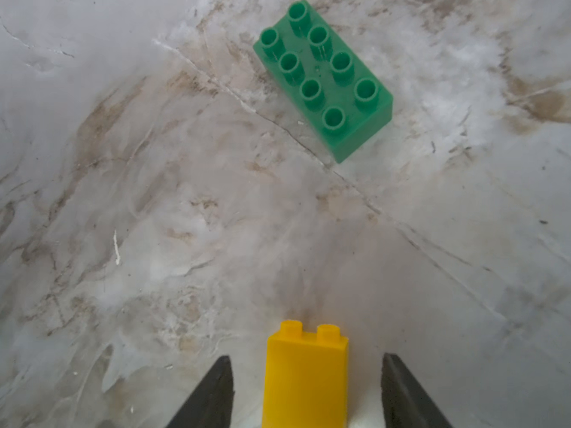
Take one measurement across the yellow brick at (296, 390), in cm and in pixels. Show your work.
Real size ≈ 3.2 cm
Edge pixels: (264, 389), (347, 394)
Size in the image = √((347 - 264)² + (394 - 389)²) = 83 px
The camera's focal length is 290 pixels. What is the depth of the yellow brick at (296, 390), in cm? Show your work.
Depth = focal length · real size / size in the image = 290 · 3.2 / 83 = 11.2 cm
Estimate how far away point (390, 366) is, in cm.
8.7
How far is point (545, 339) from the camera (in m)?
0.106
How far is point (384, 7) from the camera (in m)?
0.142
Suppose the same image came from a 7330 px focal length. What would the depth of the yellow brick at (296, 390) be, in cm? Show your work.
Depth = focal length · real size / size in the image = 7330 · 3.2 / 83 = 282.6 cm
